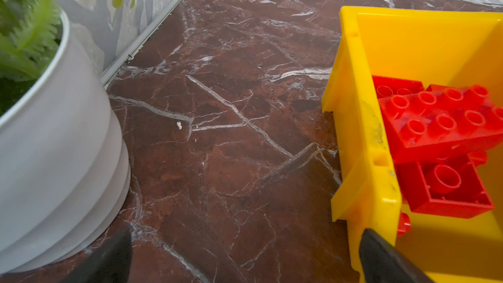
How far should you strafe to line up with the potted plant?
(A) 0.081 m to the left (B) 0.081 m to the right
A
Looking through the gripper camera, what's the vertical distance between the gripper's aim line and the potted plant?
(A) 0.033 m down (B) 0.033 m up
B
